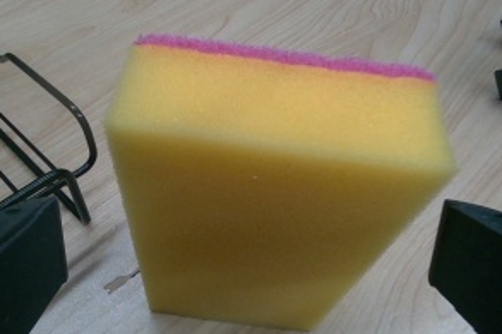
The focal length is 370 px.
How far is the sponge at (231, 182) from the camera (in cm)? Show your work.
Actual span ≈ 6.7 cm
Edge pixels: (114, 167), (422, 207)
Span in the image = √((422 - 114)² + (207 - 167)²) = 311 px
Depth = focal length · actual span / span in the image = 370 · 6.7 / 311 = 8.0 cm
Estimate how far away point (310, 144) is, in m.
0.072
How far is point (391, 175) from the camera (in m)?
0.073
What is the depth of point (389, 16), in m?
0.309
